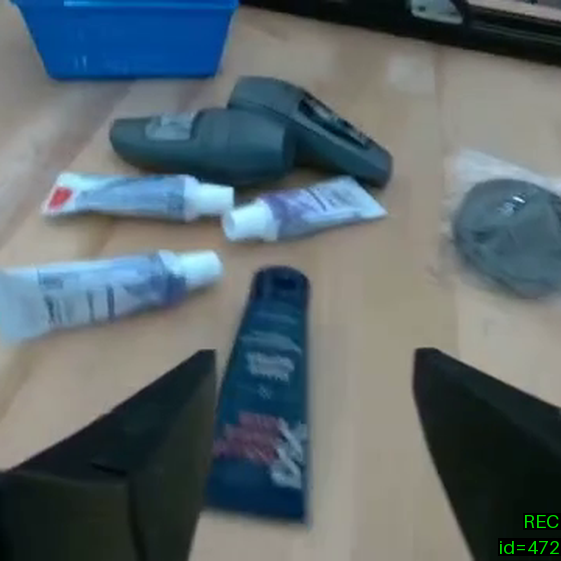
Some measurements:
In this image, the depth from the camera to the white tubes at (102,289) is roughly 218 millimetres.
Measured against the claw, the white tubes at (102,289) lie left.
